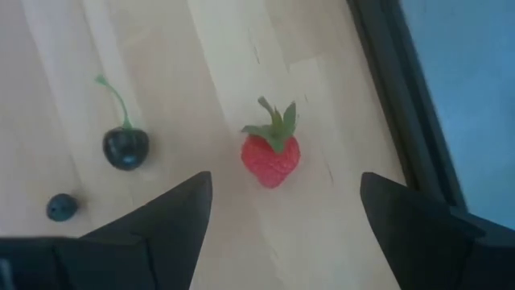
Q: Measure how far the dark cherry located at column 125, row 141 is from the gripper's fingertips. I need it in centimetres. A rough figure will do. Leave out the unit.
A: 9
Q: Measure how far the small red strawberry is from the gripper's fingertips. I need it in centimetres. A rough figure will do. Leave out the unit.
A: 3
